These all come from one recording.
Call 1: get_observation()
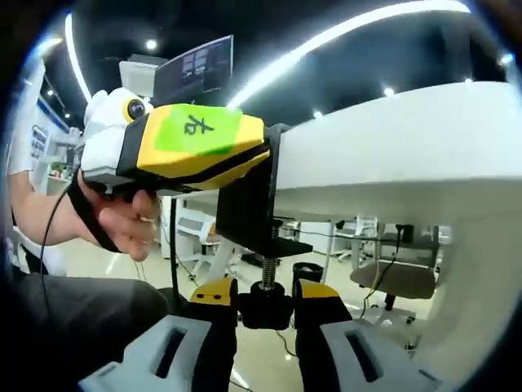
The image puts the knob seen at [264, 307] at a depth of 9 cm.
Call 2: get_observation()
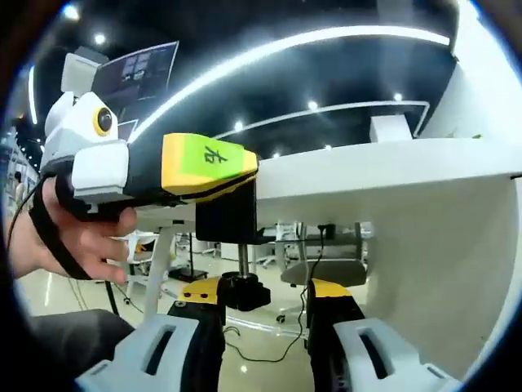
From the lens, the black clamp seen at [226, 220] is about 10 cm away.
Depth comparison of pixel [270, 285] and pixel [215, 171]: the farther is pixel [270, 285].
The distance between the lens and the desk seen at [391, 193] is 8 cm.
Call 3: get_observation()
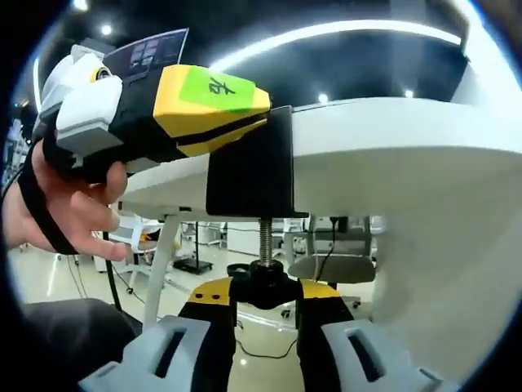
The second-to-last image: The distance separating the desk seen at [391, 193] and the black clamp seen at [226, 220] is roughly 10 cm.
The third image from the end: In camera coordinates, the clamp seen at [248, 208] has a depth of 8 cm.
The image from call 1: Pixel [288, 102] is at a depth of 312 cm.
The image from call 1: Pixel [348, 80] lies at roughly 216 cm from the camera.
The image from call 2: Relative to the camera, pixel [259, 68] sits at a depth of 208 cm.
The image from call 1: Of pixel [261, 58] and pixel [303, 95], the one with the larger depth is pixel [303, 95].
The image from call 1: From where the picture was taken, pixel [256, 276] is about 164 cm away.
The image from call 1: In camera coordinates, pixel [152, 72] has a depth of 158 cm.
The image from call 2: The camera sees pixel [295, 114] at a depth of 293 cm.
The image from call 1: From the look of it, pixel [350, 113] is 4 cm from the camera.
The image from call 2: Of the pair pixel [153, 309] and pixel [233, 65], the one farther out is pixel [233, 65].
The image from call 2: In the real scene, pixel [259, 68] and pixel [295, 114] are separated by 113 cm, point to point.
